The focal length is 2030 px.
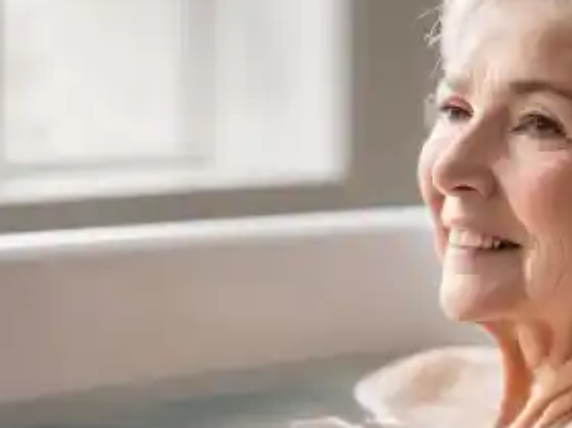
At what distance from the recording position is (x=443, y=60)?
4.94 feet

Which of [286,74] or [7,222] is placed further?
[286,74]

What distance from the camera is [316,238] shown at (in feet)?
6.98

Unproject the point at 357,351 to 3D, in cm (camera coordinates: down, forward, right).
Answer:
(14, 213, 8)

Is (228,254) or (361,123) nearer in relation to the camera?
(228,254)

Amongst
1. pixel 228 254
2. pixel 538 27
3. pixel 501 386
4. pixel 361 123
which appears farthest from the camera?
pixel 361 123

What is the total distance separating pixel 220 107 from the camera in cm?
273

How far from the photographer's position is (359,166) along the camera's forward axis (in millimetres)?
2635

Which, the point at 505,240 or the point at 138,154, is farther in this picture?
the point at 138,154

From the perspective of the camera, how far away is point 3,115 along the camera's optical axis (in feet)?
8.14

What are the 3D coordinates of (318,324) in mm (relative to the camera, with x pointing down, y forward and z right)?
(116, 2123, 34)

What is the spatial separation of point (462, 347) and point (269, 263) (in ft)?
0.71

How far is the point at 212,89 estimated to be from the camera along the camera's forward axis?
108 inches

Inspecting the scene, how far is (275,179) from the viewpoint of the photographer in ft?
8.48

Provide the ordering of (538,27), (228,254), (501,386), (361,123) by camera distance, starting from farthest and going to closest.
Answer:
(361,123), (228,254), (501,386), (538,27)

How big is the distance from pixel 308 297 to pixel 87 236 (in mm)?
257

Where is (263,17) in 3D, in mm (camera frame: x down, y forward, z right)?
(-260, 2705, -29)

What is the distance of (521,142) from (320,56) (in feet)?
4.10

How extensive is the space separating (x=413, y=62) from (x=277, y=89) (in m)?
0.18

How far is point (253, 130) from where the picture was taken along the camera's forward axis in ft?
8.85

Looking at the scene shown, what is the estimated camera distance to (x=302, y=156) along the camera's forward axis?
104 inches

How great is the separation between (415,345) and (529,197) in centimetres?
79

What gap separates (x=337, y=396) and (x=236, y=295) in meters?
0.18
